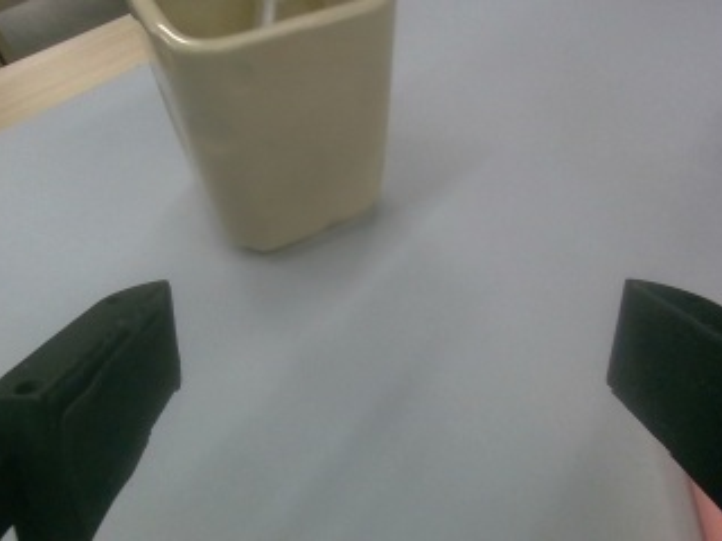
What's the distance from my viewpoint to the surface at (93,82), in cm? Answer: 33.4 cm
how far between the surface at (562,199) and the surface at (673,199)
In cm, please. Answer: 5.7 cm
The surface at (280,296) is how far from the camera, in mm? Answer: 212 mm
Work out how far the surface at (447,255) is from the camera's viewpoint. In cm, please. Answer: 22.8 cm
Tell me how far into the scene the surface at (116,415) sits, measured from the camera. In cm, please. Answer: 6.9 cm
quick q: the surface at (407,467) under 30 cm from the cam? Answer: yep
